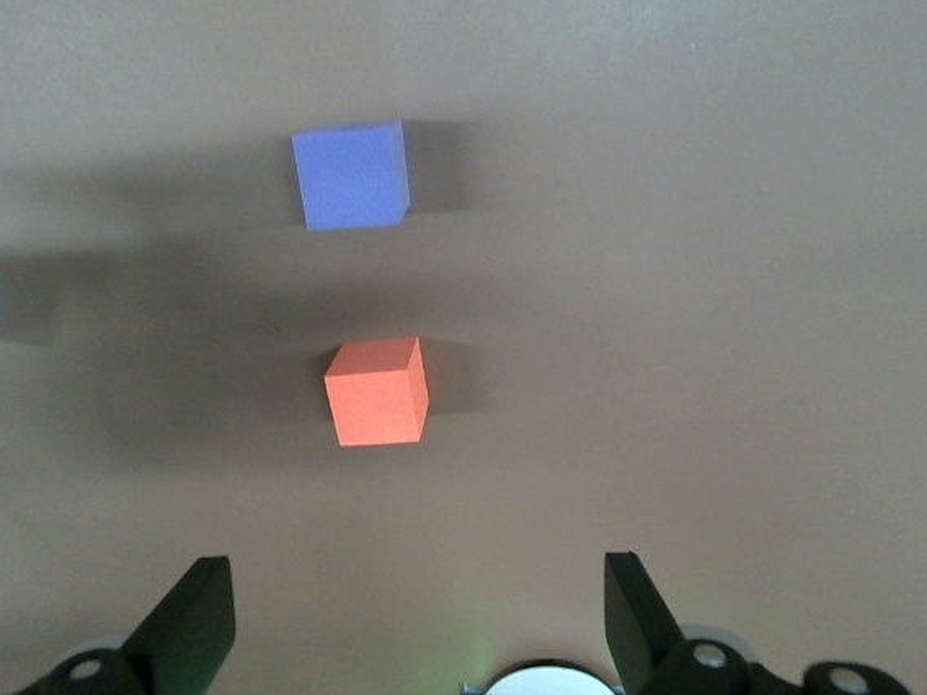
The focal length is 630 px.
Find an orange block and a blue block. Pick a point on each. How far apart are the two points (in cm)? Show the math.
Orange block: at (376, 377), depth ≈ 45.2 cm
Blue block: at (353, 178), depth ≈ 38.8 cm
Gap in the image plane ≈ 12.7 cm
Depth gap = 45.2 − 38.8 = 6.4 cm
Total distance = √(gap in the image plane² + depth gap²) = √(12.7² + 6.4²) = 14.2 cm
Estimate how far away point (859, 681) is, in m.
0.093
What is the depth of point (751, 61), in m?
0.402
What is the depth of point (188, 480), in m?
0.573
